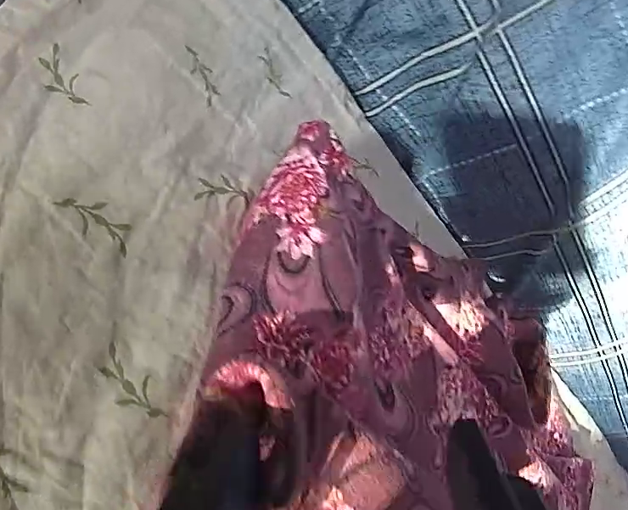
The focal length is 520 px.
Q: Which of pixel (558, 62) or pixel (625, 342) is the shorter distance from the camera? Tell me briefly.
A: That's pixel (558, 62).
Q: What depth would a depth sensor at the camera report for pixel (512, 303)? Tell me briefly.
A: I'd estimate 378mm.
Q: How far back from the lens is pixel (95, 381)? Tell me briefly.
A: Approximately 143mm.
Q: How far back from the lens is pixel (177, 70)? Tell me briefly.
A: Close to 194mm.
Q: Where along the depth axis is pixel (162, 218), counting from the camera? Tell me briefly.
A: The camera is 175mm from pixel (162, 218).
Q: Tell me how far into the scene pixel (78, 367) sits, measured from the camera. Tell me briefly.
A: The depth is 141mm.
